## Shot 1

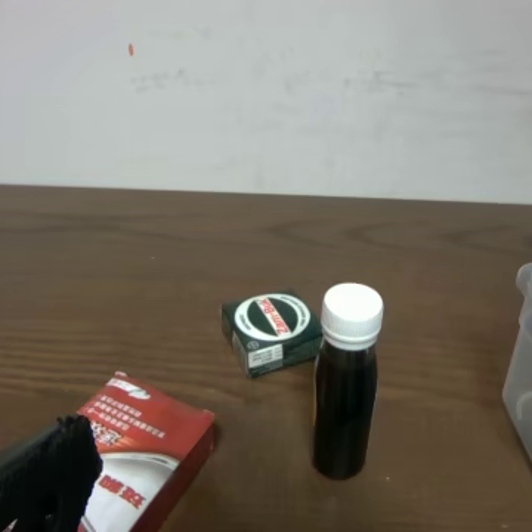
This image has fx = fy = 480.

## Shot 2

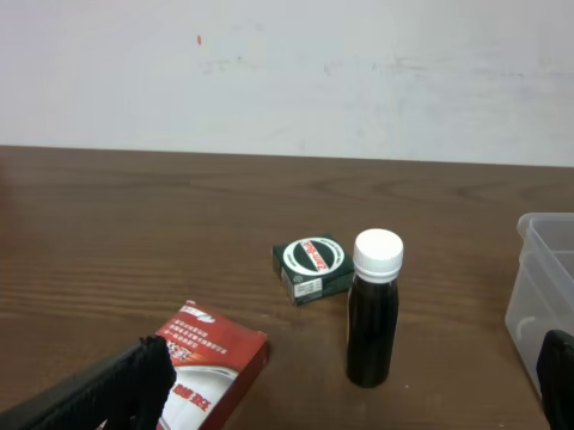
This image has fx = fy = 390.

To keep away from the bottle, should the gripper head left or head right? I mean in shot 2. left
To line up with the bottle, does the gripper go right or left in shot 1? right
